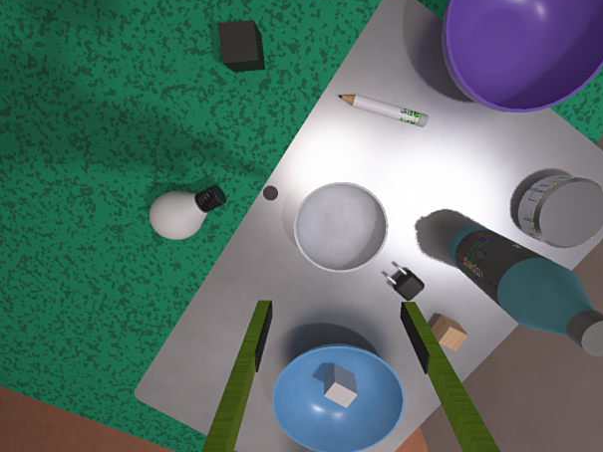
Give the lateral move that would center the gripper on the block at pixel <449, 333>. About 16.1 cm to the right.
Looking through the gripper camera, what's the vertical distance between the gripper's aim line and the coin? Offset is 2.3 cm up.
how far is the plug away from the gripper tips It measures 23.6 cm.
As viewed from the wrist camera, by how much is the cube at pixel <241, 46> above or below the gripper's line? Estimate: 18.1 cm up.
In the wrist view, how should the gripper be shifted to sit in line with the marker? 6.6 cm to the right and 12.1 cm up should do it.
